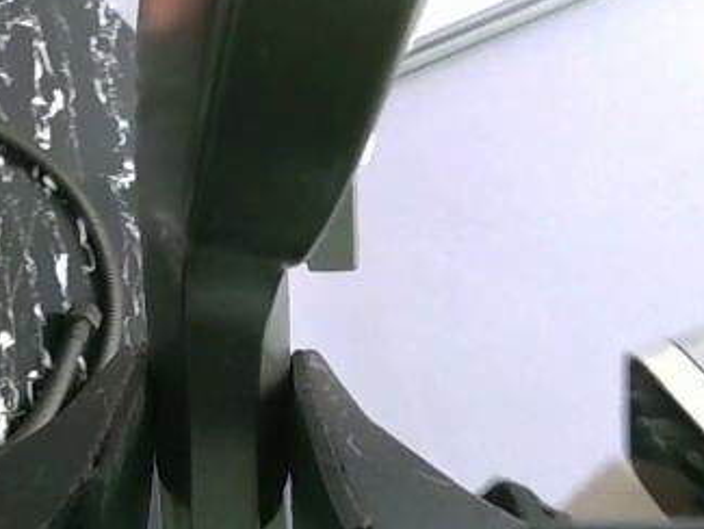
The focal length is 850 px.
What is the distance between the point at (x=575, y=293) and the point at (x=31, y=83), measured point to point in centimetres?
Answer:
Around 58.4cm, point to point.
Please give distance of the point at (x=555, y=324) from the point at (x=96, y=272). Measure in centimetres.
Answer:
About 50.2cm apart.
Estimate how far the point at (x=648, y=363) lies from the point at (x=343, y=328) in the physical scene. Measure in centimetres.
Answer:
Roughly 78.3cm in a straight line.
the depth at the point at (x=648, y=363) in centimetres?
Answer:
Roughly 19.5cm from the viewpoint.
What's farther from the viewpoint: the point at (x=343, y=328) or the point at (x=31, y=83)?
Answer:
Probably the point at (x=343, y=328).
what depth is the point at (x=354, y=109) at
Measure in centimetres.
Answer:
Roughly 9.4cm.
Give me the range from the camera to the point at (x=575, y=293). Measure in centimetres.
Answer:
The depth is 91.7cm.
